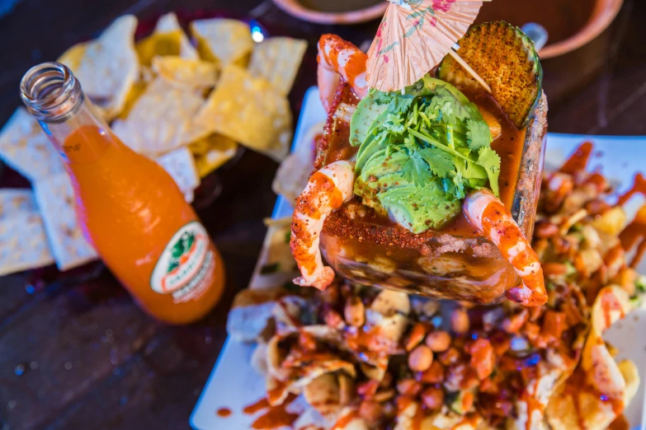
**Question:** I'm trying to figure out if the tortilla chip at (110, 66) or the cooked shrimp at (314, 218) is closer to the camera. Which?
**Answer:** the cooked shrimp

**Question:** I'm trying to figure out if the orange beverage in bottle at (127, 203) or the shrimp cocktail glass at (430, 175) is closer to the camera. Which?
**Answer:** the shrimp cocktail glass

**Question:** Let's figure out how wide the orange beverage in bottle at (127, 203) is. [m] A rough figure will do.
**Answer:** approx. 0.06 meters

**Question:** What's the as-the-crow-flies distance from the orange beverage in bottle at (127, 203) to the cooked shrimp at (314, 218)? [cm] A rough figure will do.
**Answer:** approx. 17 centimeters

